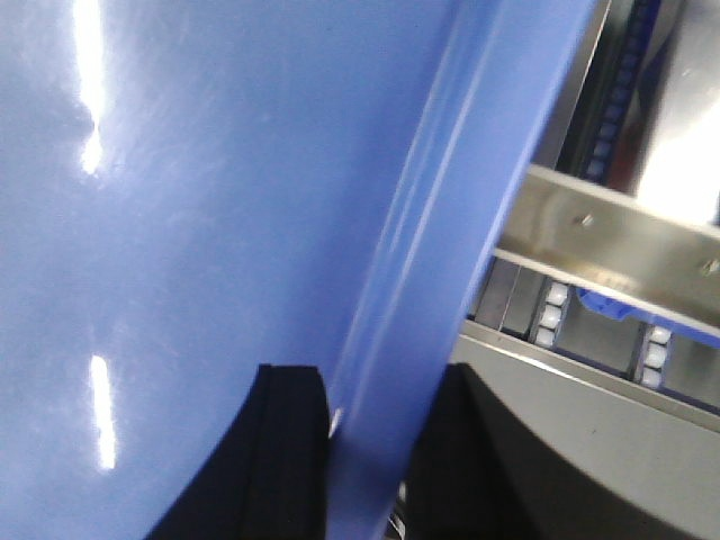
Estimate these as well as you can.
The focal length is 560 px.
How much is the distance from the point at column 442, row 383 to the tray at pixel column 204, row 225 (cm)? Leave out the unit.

9.0

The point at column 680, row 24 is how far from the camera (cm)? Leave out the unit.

26.7

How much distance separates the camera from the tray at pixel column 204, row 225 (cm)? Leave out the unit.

16.2

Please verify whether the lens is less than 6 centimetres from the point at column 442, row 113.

no

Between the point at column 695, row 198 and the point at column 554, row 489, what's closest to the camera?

point at column 554, row 489

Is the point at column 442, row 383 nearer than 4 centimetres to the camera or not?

no

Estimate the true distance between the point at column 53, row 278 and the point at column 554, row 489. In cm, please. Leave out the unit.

15.3

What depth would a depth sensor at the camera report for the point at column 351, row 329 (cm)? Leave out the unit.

16.2

